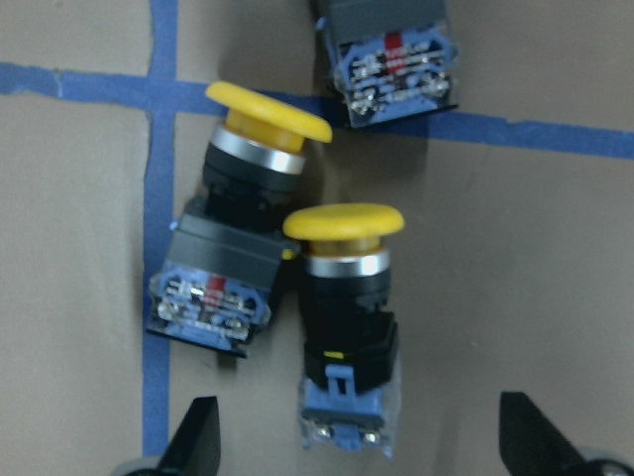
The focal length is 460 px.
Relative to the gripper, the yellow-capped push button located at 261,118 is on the left.
